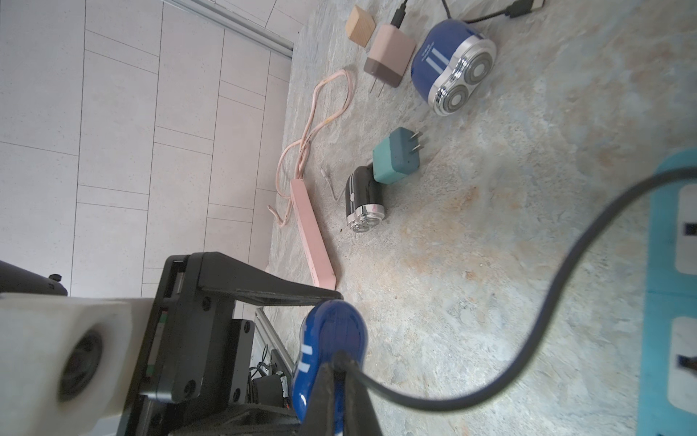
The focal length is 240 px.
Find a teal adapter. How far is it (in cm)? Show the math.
Pixel: (395, 153)
Edge pixels: (373, 155), (419, 155)
Size in pixels = 419 - 373 = 46 px
Real size ≈ 5.0 cm
Depth = focal length * real size / size in pixels = 240 * 5.0 / 46 = 26.1 cm
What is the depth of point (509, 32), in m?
0.190
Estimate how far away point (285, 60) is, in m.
0.732
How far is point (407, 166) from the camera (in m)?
0.250
